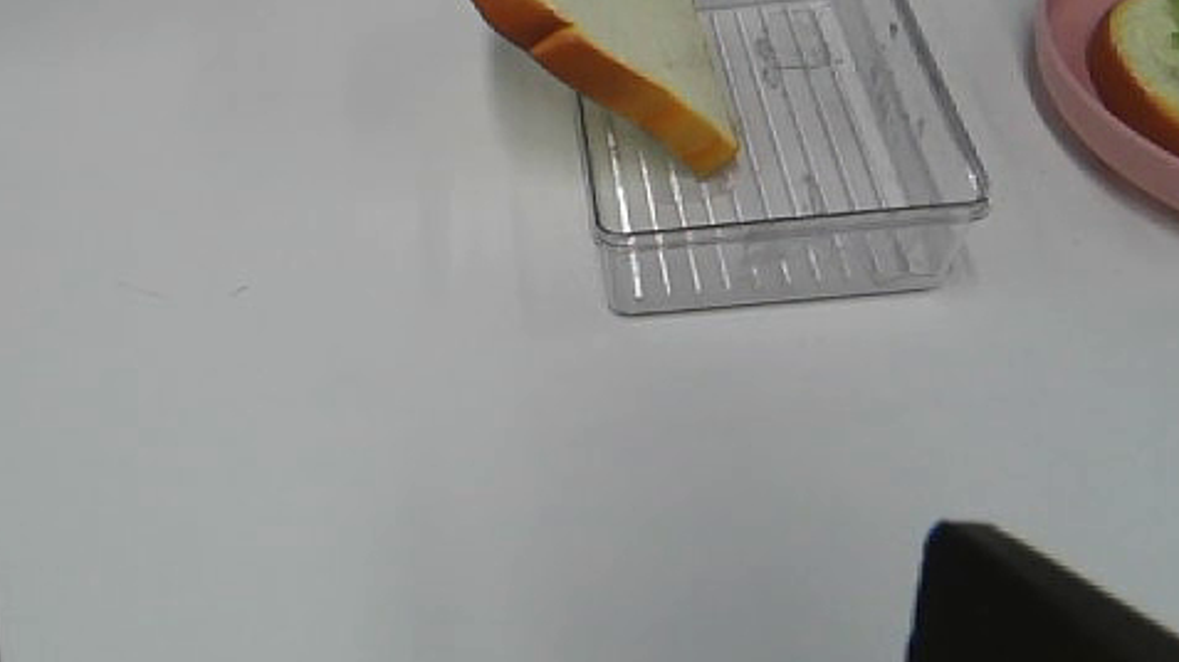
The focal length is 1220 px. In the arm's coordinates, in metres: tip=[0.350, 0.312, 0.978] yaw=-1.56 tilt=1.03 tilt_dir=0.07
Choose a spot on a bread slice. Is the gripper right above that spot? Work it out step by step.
Bread slice: at (1150, 82)
Where the gripper would land: below the image
Error right in the image ≈ 0.247 m
Error up in the image ≈ 0.296 m
Image right, in the arm's axes = (cos(yaw), sin(yaw)) = (cos(-1.56), sin(-1.56)) = (0.011, -1.000)
Image up, in the arm's axes = (-sin(yaw), cos(yaw)) = (1.000, 0.011)
Move = error right * image right + error up * image up = 0.247 * (0.011, -1.000) + 0.296 * (1.000, 0.011) = (0.299, -0.244) m
New position = tip + move = (0.350, 0.312) + (0.299, -0.244) = (0.649, 0.068) m
Length of the move = sqrt(0.299^2 + (-0.244)^2) = 0.386 m
Lined up (within 0.02 m)? 0.386 >= 0.02, so no
